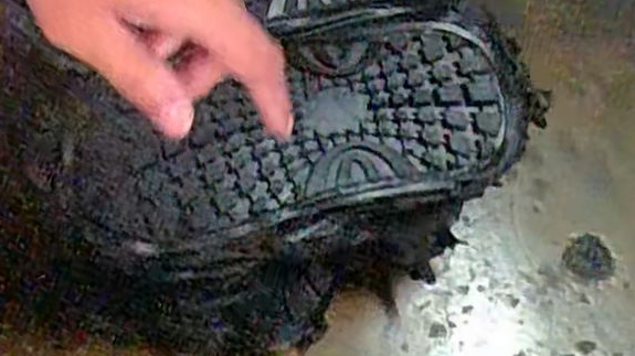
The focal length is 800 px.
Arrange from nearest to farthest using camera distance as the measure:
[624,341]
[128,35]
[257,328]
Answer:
[128,35]
[257,328]
[624,341]

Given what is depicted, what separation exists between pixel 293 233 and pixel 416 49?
0.497ft

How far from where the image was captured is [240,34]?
321mm

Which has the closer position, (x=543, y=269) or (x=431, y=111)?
(x=431, y=111)

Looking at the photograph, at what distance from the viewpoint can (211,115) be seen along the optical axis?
50.3cm

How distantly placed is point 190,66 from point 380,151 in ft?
0.716

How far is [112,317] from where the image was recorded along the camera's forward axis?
604 millimetres

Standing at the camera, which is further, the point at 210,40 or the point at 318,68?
the point at 318,68

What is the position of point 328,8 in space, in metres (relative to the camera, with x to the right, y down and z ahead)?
(0.008, -0.120, 0.566)

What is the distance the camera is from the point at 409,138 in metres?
0.526

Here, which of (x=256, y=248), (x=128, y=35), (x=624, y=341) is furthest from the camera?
(x=624, y=341)

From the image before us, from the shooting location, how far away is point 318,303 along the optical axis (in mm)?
601

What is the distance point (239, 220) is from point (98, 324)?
18.1cm

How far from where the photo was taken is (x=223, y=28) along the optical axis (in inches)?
12.45

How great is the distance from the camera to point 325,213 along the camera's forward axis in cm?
51.2

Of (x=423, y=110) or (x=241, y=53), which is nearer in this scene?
(x=241, y=53)

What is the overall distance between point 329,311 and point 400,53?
0.658 ft

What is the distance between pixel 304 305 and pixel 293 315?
0.43 inches

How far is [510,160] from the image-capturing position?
54.5cm

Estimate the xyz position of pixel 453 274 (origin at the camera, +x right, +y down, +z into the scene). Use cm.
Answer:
(11.1, 7.9, 65.7)

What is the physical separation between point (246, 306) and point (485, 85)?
0.729ft

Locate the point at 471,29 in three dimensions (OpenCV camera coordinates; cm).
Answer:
(10.5, -10.2, 55.5)

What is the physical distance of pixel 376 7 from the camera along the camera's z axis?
0.565m
